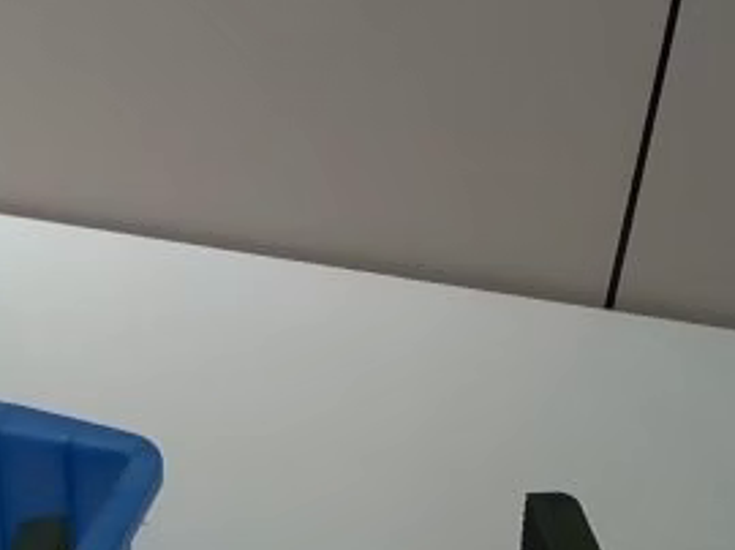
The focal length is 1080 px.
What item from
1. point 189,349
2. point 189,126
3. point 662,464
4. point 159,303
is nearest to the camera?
point 662,464

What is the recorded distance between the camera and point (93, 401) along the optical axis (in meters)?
0.446

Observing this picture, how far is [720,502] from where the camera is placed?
1.410 feet

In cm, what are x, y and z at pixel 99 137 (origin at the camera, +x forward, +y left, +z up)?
(56.2, 14.4, 7.4)

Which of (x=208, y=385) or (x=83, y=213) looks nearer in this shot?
(x=208, y=385)

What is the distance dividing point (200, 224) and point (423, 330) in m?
0.142

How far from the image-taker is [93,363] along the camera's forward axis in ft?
1.539

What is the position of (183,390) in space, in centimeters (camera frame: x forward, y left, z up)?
(45.8, 8.0, -5.0)

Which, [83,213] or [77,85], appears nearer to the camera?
[77,85]

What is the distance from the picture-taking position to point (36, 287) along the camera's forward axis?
1.700 ft

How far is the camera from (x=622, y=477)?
1.433ft

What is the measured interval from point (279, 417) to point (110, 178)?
19.7cm

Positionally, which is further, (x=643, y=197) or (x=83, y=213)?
(x=83, y=213)

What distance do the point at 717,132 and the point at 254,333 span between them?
235 mm

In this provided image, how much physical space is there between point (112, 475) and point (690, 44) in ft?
1.085

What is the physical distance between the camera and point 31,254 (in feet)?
1.783

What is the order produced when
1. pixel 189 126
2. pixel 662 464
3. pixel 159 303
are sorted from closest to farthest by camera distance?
1. pixel 662 464
2. pixel 159 303
3. pixel 189 126

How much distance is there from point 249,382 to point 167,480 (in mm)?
73

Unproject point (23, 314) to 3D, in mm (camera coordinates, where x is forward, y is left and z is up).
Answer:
(496, 163, -19)

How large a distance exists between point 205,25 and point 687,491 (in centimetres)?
30.6

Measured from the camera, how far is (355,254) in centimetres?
57.2

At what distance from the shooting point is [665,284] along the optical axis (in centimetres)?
55.4

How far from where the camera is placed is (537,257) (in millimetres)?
558
